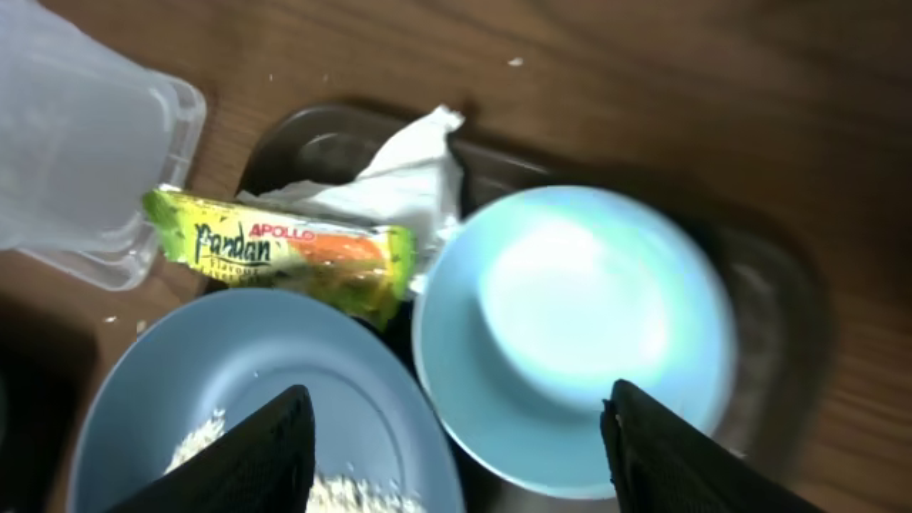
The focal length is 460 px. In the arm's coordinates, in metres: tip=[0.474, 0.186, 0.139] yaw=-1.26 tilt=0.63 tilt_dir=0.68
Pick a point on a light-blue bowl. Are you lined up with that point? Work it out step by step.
Light-blue bowl: pixel (574, 301)
Where the gripper would land if it went straight down: (523, 367)
Gap right in the picture ~ 0.025 m
Gap up in the picture ~ 0.033 m
Picture right, in the arm's axes = (cos(yaw), sin(yaw)) = (cos(-1.26), sin(-1.26)) = (0.306, -0.952)
Picture up, in the arm's axes = (-sin(yaw), cos(yaw)) = (0.952, 0.306)
Move = gap right * picture right + gap up * picture up = 0.025 * (0.306, -0.952) + 0.033 * (0.952, 0.306) = (0.039, -0.014) m
Goal = tip + move = (0.474, 0.186) + (0.039, -0.014) = (0.513, 0.172) m
Length of the move = sqrt(0.039**2 + (-0.014)**2) = 0.041 m
Lined up (within 0.02 m)? 0.041 >= 0.02, so no
